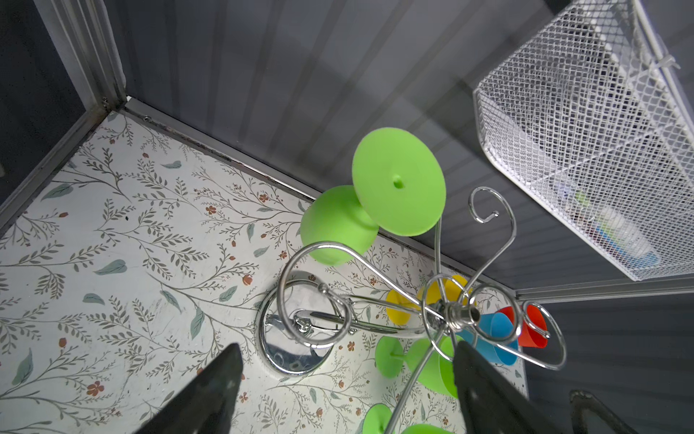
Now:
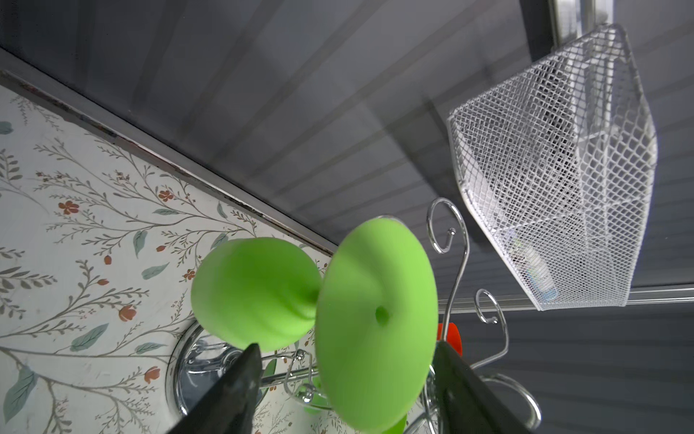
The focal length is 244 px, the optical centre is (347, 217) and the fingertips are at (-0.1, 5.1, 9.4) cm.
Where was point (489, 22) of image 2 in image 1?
[500, 0]
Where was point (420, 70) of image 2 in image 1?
[446, 55]
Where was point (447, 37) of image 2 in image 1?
[464, 22]
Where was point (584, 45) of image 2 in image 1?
out of view
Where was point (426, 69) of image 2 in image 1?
[451, 53]
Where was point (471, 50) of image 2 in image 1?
[491, 25]
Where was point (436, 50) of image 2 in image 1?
[456, 35]
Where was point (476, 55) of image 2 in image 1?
[497, 28]
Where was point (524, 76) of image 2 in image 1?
[546, 32]
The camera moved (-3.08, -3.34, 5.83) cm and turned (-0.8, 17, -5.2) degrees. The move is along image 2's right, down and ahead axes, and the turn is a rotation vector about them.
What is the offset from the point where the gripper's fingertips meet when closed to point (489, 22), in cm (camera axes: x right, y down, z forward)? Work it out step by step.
Match in image 1: (500, 0)
Lens distortion: small
Corrected for the turn = (500, 0) rotated by (0.8, -17, 5.2) degrees = (430, 33)
Shift in x = 430 - 489 = -59 px
Pixels from centre = 430 - 347 = 83 px
Depth = (focal length * move right - pixels from centre * move ahead) / shift = (244 * (-3.08) - 83 * 5.83) / (-59) = (-751.52 - 483.89) / (-59) = -1235.41 / (-59) = 20.9 cm
Right of the camera: about 12.2 cm
Down from the camera: about -15.6 cm
Offset = (right, down, depth) - fingertips = (12.2, -15.6, 20.9) - (-0.1, 5.1, 9.4) = (12.3, -20.7, 11.5) cm
Between the fingers? no
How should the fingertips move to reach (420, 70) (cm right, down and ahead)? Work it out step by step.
Match in image 1: (446, 55)
Lens distortion: small
Corrected for the turn = (446, 55) rotated by (0.8, -17, 5.2) degrees = (382, 69)
Shift in x = 382 - 420 = -38 px
Pixels from centre = 382 - 347 = 35 px
Depth = (focal length * move right - pixels from centre * move ahead) / shift = (244 * (-3.08) - 35 * 5.83) / (-38) = (-751.52 - 204.05) / (-38) = -955.57 / (-38) = 25.1 cm
Right of the camera: about 7.6 cm
Down from the camera: about -14.1 cm
Offset = (right, down, depth) - fingertips = (7.6, -14.1, 25.1) - (-0.1, 5.1, 9.4) = (7.7, -19.2, 15.7) cm
Between the fingers? no
